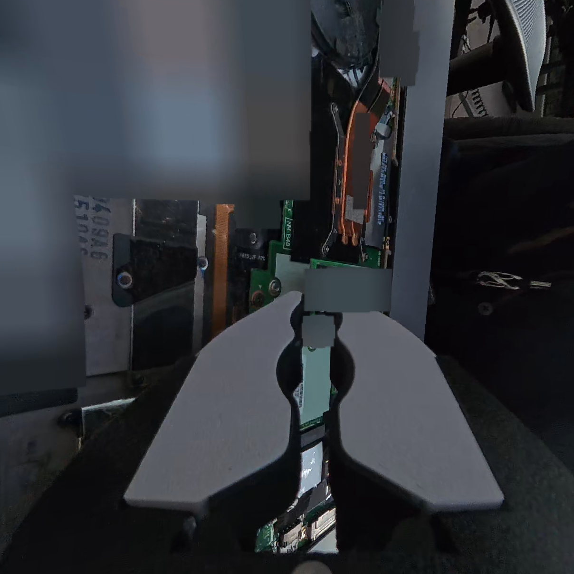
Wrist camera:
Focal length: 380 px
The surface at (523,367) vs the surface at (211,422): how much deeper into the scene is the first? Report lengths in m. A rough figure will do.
0.22
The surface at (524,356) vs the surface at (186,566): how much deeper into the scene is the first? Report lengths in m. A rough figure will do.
0.25
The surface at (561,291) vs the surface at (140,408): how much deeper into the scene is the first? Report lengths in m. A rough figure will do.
0.21
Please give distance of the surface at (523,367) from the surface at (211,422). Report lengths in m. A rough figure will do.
0.31
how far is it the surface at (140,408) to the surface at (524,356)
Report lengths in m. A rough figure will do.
0.32
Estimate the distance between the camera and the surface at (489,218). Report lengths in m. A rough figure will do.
0.35
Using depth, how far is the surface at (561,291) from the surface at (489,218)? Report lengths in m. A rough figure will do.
0.10
